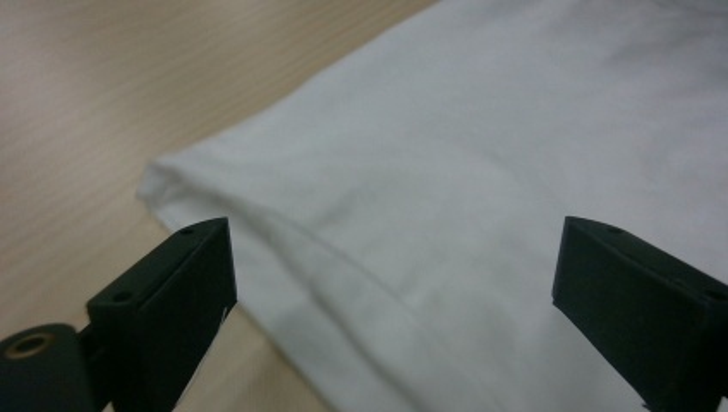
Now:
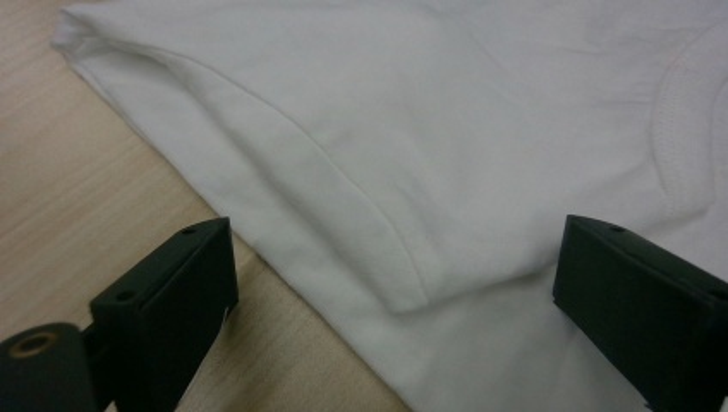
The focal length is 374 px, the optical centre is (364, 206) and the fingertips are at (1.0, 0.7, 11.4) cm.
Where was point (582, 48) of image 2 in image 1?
[645, 187]
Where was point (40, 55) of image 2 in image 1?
[127, 205]
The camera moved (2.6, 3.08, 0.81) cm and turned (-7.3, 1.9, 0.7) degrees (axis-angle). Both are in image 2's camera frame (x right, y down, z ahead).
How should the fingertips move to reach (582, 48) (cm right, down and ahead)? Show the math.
Match in image 1: (645, 187)
Lens distortion: small
Without the rotation = (645, 187) rotated by (7.3, -1.9, -0.7) degrees = (630, 136)
Disparity in y = 136 − 48 = 88 px
Pixels from centre = 136 − 206 = -70 px
Depth = (focal length × move down − pixels from centre × move ahead) ÷ disparity = (374 × 3.08 − (-70) × 0.81) ÷ 88 = (1151.92 − (-56.7)) ÷ 88 = 1208.62 ÷ 88 = 13.7 cm
Right of the camera ≈ 8.1 cm
Down from the camera ≈ -5.9 cm
From the fingertips = (right, down, depth) − fingertips = (8.1, -5.9, 13.7) − (1.0, 0.7, 11.4) = (7.1, -6.6, 2.3) cm
Is that point where the fingertips would close? no
